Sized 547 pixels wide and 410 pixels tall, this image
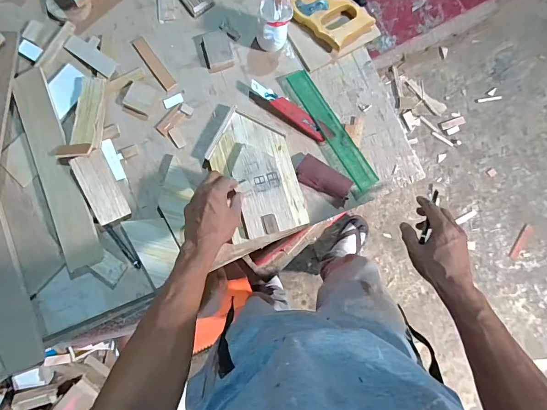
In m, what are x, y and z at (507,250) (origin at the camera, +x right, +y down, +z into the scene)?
(0.872, 0.163, 1.380)

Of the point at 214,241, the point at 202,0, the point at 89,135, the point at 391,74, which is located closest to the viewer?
the point at 214,241

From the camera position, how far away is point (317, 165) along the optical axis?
2.040 ft

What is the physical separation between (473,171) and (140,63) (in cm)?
129.9

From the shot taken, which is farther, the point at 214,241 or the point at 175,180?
the point at 175,180

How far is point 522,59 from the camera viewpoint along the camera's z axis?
1.485 metres

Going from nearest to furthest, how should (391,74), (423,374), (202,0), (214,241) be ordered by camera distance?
1. (423,374)
2. (214,241)
3. (202,0)
4. (391,74)

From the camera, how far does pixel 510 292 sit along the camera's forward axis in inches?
53.63

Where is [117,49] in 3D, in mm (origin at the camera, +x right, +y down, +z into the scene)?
(-306, -305, 620)

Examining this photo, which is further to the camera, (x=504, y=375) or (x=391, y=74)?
(x=391, y=74)

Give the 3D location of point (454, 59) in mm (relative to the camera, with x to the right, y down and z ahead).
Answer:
(740, -605, 1436)

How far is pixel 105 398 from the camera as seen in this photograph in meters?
0.317

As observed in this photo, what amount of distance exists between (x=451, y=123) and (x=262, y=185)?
1.132 meters

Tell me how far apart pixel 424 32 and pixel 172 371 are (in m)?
1.471

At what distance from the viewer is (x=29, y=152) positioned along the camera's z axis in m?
0.594

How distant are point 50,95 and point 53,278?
13.17 inches

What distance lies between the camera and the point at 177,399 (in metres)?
0.367

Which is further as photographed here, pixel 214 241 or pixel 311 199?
pixel 311 199

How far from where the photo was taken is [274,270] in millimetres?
777

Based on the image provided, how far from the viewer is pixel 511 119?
1.439 meters

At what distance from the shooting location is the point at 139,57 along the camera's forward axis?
24.70 inches

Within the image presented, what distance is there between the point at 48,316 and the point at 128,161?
1.000 feet

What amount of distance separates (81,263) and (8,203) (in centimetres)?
17.4
